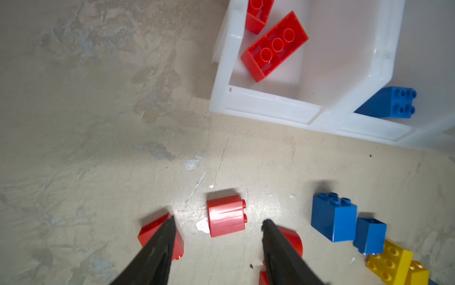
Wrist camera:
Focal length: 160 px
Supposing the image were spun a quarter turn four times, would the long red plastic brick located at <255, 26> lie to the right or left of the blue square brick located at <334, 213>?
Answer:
left
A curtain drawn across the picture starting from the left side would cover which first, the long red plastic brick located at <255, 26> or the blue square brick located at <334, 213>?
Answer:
the long red plastic brick
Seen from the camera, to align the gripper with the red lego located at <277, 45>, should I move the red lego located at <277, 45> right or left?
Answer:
left
